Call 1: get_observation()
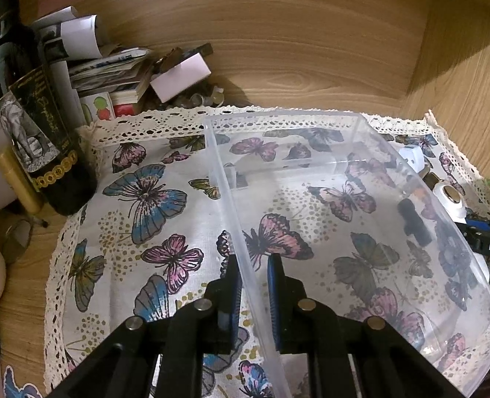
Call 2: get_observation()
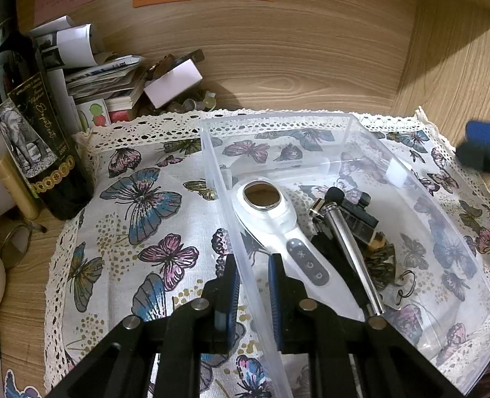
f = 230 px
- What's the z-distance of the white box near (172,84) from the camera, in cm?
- 24.7 cm
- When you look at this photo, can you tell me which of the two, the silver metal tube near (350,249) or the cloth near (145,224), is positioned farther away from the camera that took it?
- the cloth
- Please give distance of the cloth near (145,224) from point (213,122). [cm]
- 11.0 cm
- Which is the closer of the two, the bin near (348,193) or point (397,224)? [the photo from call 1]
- point (397,224)
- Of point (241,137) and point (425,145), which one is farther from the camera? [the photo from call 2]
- point (425,145)
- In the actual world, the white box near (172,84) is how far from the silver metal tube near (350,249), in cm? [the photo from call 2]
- 26.6 cm
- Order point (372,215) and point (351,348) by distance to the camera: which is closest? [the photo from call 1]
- point (351,348)
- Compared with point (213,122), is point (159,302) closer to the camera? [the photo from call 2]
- yes
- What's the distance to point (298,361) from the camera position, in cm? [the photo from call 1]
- 12.1 cm
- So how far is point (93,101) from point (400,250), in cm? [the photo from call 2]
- 36.0 cm
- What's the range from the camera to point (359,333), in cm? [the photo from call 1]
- 6.2 cm
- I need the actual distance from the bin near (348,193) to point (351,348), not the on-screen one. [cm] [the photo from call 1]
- 19.3 cm
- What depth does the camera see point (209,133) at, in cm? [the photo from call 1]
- 16.6 cm
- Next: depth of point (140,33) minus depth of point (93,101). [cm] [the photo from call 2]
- 4.2 cm
